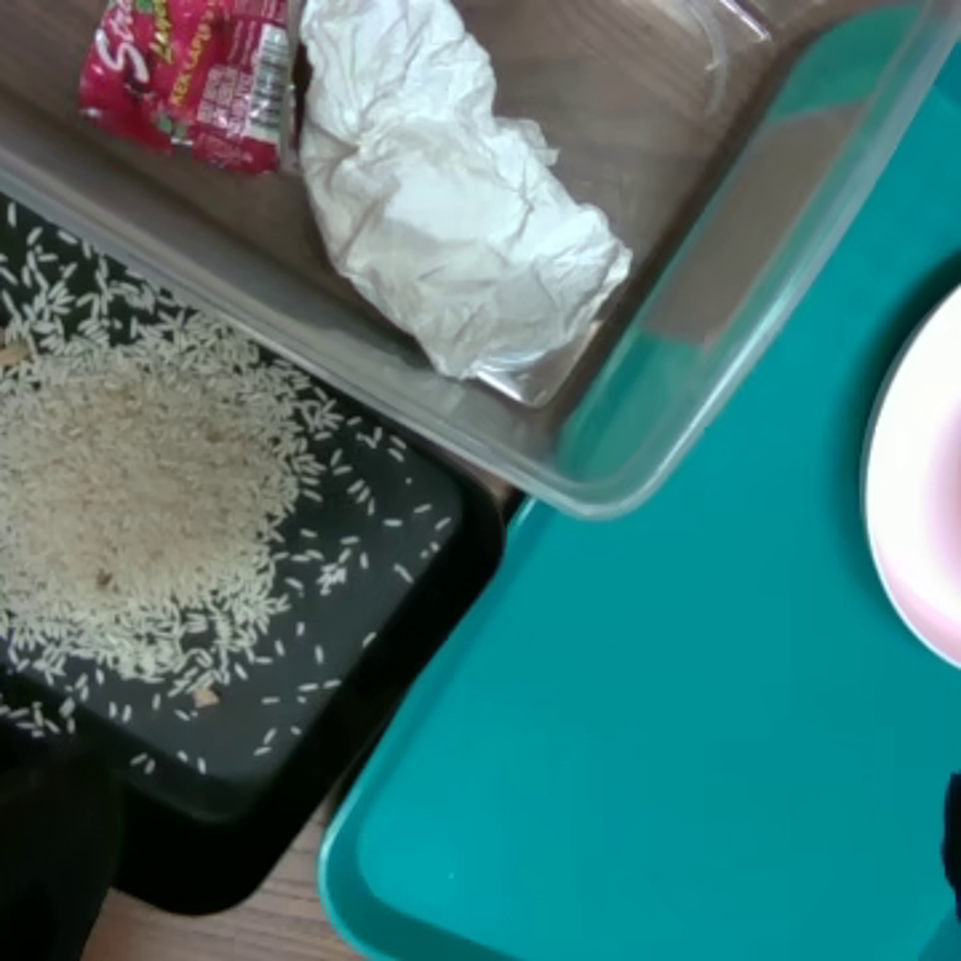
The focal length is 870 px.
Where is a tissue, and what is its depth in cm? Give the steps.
Location: (489, 262)
Edge pixels: (330, 250), (509, 120)
Size in the image = sqrt((509 - 330)^2 + (250 - 120)^2) = 221 px
Actual size ≈ 6.6 cm
Depth = focal length * actual size / size in the image = 870 * 6.6 / 221 = 26.0 cm
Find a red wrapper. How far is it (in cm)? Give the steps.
Location: (188, 70)
Edge pixels: (81, 86), (289, 86)
Size in the image = 289 - 81 = 208 px
Actual size ≈ 5.9 cm
Depth = focal length * actual size / size in the image = 870 * 5.9 / 208 = 24.7 cm
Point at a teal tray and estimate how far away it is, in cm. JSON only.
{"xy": [684, 732], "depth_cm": 36.2}
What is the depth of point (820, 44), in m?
0.29
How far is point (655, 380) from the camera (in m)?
0.27
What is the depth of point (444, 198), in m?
0.25
